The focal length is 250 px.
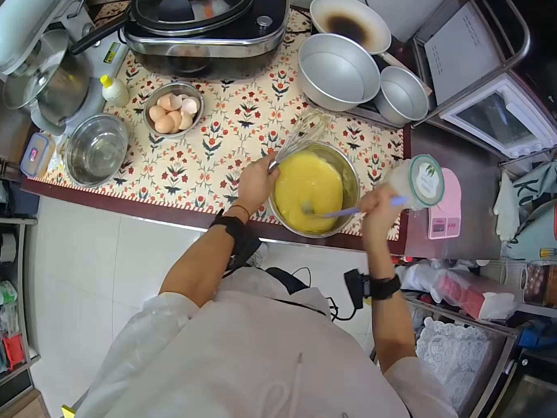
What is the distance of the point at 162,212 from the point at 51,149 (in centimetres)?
41.2

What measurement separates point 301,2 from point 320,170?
2.086ft

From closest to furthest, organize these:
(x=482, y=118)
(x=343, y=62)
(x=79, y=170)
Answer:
(x=79, y=170), (x=343, y=62), (x=482, y=118)

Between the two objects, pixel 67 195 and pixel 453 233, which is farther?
pixel 453 233

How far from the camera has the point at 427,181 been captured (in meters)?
0.528

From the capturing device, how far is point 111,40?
1.592 feet

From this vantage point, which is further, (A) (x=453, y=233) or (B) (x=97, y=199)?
(A) (x=453, y=233)

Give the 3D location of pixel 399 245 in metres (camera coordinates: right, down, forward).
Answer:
(0.343, 0.104, 0.646)

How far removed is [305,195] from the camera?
59.8 cm

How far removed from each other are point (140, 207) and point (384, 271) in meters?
0.543

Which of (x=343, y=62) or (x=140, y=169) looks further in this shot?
(x=343, y=62)

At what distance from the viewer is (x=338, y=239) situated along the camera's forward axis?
59.6cm

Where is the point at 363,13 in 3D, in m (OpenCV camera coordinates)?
(0.288, -0.618, 0.590)

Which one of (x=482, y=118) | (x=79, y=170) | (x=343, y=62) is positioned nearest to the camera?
(x=79, y=170)

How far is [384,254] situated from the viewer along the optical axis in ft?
1.235

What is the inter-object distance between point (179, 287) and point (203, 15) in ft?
1.832

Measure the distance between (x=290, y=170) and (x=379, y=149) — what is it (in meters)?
0.277

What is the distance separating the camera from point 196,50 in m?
0.513

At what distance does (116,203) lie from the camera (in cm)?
52.8

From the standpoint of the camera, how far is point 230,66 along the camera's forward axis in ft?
1.912

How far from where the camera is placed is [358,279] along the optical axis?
0.401 m

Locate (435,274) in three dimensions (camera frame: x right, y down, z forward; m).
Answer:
(0.834, 0.354, 1.104)

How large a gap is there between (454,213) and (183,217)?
799 mm
